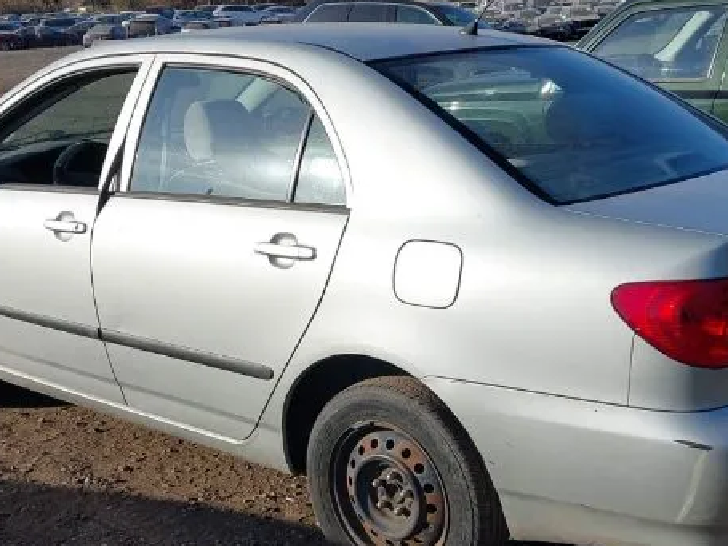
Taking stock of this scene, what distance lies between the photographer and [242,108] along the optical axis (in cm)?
384

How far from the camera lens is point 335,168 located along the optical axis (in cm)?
346

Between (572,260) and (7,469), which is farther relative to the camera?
(7,469)

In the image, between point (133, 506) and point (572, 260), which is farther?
point (133, 506)

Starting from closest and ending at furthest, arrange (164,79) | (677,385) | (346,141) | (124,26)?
(677,385) < (346,141) < (164,79) < (124,26)

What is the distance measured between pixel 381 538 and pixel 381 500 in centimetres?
13

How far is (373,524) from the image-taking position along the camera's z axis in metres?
3.43

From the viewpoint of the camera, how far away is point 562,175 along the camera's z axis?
3325 millimetres

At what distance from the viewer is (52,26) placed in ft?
197

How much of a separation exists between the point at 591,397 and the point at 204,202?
1.54 metres

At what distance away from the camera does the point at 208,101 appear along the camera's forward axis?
3959 mm

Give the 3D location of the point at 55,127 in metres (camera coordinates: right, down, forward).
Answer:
(-1.62, -0.76, 6.02)

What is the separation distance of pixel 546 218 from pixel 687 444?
27.9 inches

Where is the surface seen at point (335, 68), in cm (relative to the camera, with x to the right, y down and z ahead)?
(-9, -64, 360)

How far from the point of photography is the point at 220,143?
388 centimetres

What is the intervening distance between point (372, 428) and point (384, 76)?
109 centimetres

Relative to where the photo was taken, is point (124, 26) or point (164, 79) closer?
point (164, 79)

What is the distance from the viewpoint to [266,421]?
364 centimetres

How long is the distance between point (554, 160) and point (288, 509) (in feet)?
5.33

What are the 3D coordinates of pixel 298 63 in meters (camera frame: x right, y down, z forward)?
(-0.21, -0.67, 3.68)

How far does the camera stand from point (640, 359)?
2.76 meters

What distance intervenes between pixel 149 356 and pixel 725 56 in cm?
424

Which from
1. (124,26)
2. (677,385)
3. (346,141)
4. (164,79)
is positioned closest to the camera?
(677,385)
